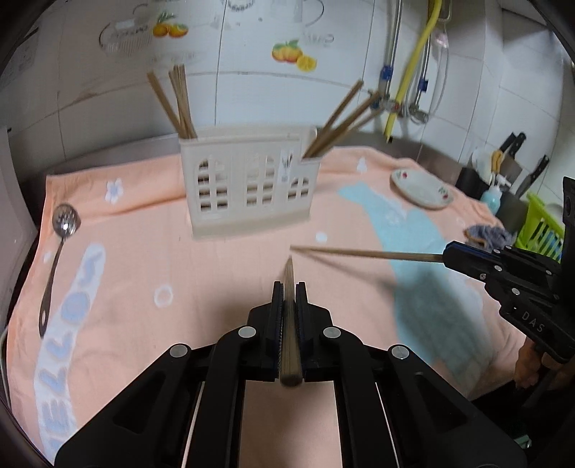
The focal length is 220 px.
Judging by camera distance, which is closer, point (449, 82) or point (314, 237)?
point (314, 237)

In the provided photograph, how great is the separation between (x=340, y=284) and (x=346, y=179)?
12.84 inches

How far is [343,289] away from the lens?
0.262 meters

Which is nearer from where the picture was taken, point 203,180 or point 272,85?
point 203,180

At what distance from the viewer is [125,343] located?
16.0 centimetres

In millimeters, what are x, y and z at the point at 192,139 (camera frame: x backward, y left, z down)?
(-213, 108, -103)

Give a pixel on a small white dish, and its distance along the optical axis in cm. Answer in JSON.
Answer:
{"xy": [419, 189], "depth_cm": 52.7}

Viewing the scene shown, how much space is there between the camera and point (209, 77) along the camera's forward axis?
30.5 cm

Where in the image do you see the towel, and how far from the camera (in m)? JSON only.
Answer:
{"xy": [179, 273], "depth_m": 0.247}

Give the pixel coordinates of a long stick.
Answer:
[359, 252]

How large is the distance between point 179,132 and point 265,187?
13.2cm

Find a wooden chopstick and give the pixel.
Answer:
[288,323]

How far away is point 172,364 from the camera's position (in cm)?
5.8

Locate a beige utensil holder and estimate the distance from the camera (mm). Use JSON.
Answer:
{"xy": [247, 180], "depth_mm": 270}

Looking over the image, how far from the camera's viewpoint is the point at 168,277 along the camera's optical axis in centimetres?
23.9

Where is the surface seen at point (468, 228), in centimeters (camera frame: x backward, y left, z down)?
(-39.1, -41.4, -1.1)

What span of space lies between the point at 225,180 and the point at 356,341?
0.236 m

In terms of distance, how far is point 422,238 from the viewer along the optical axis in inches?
14.46

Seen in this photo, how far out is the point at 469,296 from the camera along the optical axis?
262 mm

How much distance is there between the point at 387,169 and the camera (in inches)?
21.88

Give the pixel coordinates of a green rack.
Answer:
(538, 224)

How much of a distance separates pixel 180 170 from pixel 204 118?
0.109m

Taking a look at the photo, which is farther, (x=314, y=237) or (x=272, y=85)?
(x=272, y=85)
